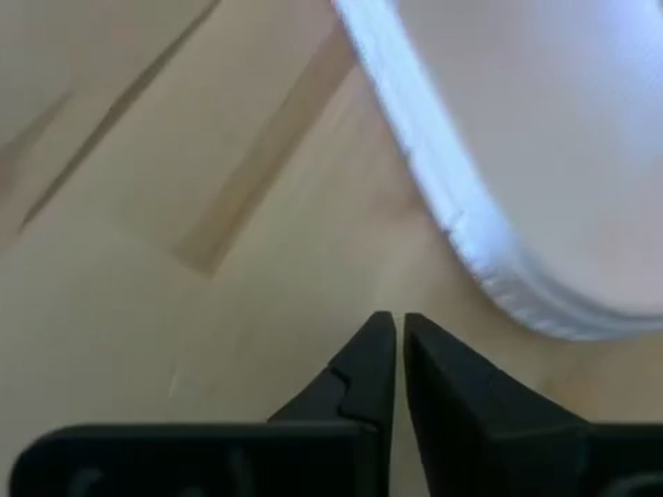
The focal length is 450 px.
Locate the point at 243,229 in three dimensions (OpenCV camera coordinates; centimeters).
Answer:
(-2.2, -0.5, 11.7)

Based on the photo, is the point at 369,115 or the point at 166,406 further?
the point at 369,115

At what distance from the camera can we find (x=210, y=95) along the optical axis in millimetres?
125

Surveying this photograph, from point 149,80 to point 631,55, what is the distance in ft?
0.424

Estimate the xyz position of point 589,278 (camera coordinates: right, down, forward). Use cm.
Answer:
(5.5, 0.6, 9.1)

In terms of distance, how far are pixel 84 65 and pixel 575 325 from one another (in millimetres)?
143

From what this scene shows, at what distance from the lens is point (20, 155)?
0.377 feet

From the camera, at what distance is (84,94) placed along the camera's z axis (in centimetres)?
12.1

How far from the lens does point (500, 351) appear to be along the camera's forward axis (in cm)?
11.7

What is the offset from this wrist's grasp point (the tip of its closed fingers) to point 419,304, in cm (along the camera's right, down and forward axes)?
(0.6, -0.5, 0.7)

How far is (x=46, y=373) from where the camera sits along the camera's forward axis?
10.3 centimetres

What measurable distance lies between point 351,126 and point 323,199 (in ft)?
0.079

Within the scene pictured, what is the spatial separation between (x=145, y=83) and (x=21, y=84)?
0.099ft

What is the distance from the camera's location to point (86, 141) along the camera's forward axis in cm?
11.8

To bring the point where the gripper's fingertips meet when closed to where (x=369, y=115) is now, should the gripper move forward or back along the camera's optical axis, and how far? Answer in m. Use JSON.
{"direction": "forward", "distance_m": 0.021}

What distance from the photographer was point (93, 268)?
0.110 m

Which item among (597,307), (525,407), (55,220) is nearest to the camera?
(525,407)

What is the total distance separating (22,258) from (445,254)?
0.104 meters

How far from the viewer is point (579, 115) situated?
107 millimetres

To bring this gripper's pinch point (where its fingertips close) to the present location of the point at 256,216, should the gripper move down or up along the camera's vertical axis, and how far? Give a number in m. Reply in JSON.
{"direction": "up", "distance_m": 0.029}

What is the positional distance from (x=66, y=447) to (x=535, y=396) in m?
0.057

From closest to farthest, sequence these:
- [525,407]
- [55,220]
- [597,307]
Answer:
[525,407], [597,307], [55,220]

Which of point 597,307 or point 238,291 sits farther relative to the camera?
point 238,291

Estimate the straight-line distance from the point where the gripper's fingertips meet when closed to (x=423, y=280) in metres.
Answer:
0.016

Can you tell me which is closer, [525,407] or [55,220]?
[525,407]

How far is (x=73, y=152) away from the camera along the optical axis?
0.383 ft

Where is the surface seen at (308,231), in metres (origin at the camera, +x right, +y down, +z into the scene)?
(-0.006, -0.005, 0.119)
